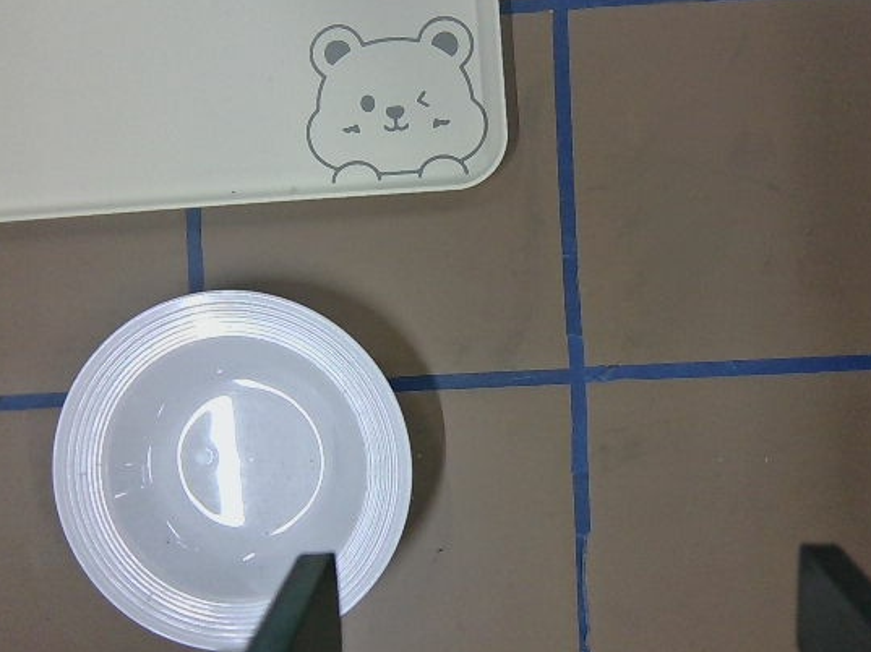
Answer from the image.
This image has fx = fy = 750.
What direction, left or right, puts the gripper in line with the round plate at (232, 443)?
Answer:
left
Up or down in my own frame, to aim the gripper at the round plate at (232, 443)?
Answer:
down
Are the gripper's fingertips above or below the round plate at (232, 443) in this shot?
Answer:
below
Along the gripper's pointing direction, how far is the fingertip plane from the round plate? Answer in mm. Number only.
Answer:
318
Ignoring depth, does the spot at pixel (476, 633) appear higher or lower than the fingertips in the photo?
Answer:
lower
